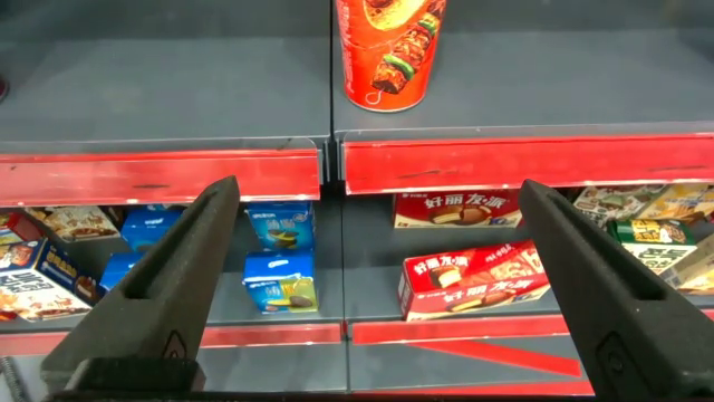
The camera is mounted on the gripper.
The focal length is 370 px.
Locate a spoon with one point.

I don't see a spoon.

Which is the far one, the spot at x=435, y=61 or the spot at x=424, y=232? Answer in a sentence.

It would be the spot at x=424, y=232.

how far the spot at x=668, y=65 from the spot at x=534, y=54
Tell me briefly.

Around 119 millimeters.

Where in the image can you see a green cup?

I can't spot any green cup.

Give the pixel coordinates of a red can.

x=385, y=49

